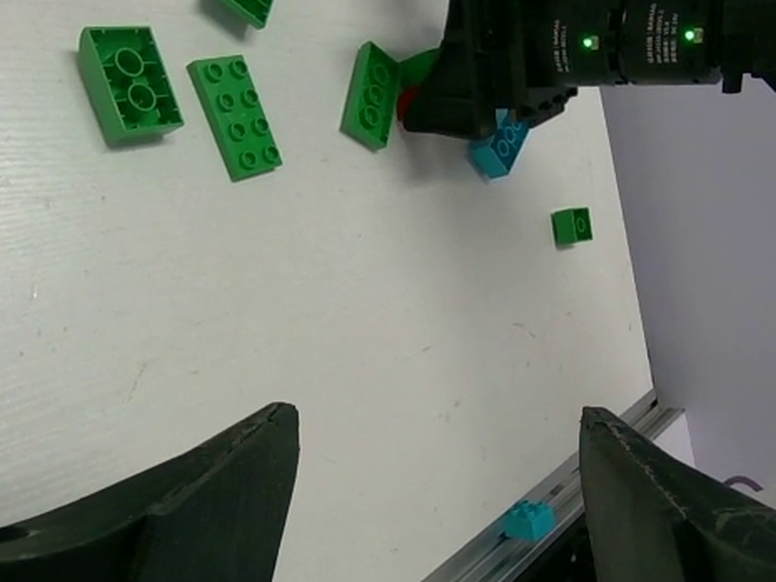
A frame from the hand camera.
Using a depth slice that isolates whichever of the small green brick at 569,222 and the green lego at 222,80 is nearer, would the slice contain the green lego at 222,80?
=> Yes.
Would a stick that only spans the distance from the camera to the small green brick at 569,222 be long enough to touch the green lego at 222,80 from the camera?
=> Yes.
If someone blew on the small green brick at 569,222 from the side facing the middle of the photo, which way would it drift in the image, right or left?
=> Right.
If you're looking at the small green brick at 569,222 in the image and want to look at the green lego at 222,80 next, which way do you shift your gaze, left or right?
=> Left.
Suppose a toy car drives from the green lego at 222,80 straight to the photo's left side. Does it have to cross the middle of the photo?
=> No.
